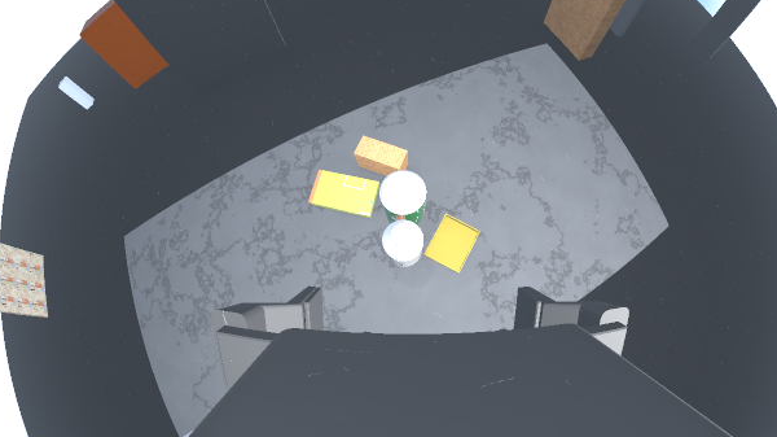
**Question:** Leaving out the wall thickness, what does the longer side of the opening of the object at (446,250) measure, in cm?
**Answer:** about 8.3 cm

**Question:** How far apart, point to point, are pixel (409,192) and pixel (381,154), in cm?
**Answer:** about 11.5 cm

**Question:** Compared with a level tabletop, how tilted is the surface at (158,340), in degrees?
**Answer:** about 0 deg

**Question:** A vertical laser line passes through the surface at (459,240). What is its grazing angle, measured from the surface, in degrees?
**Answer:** about 90 deg

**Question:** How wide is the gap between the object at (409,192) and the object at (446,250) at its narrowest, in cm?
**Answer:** about 3.5 cm

